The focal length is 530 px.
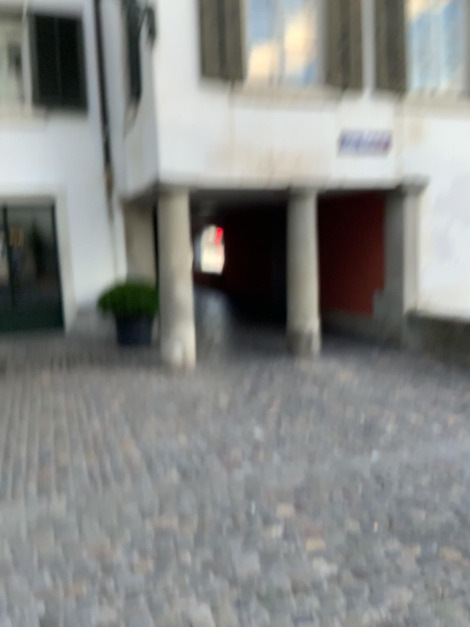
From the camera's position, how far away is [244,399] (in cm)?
459

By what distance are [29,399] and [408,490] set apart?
3121 mm

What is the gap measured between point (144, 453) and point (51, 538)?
1.03 m

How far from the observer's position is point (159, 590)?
2096mm

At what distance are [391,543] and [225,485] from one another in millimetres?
956

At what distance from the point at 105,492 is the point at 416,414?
2568 millimetres

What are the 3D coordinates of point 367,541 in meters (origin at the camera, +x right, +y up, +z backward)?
(0.62, -1.09, -2.45)

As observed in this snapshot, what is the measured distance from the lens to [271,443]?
3607 millimetres

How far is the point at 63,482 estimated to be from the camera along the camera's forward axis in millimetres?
3021

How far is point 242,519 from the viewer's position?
8.60 feet

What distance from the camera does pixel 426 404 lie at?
4496mm

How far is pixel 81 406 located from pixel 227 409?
3.93ft

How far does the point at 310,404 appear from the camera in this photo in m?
4.48

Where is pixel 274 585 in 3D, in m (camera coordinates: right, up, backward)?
(0.16, -1.13, -2.14)

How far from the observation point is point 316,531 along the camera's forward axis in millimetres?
2523

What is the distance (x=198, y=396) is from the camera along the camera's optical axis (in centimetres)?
462

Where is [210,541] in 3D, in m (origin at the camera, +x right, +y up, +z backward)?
(-0.11, -1.08, -2.43)
